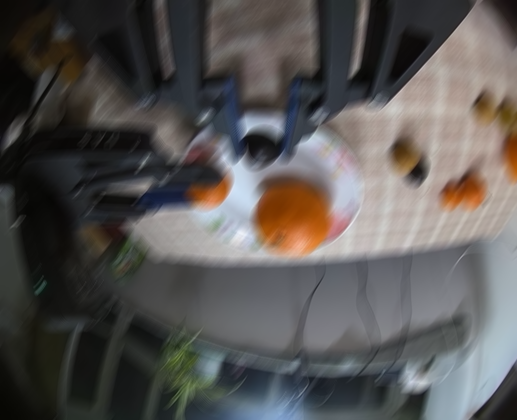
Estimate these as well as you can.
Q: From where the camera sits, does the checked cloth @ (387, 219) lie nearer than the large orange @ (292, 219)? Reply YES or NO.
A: NO
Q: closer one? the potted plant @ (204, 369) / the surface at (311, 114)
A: the surface at (311, 114)
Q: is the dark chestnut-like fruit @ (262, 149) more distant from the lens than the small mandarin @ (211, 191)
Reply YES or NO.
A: NO
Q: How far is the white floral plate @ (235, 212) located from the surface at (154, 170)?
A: 142 mm
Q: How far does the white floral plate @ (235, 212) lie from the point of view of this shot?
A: 237 mm
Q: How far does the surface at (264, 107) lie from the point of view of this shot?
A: 149 mm
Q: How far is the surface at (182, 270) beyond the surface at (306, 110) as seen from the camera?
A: 560 mm
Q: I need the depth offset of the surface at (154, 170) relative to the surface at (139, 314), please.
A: -437 mm
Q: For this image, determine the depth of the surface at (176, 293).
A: 571 mm
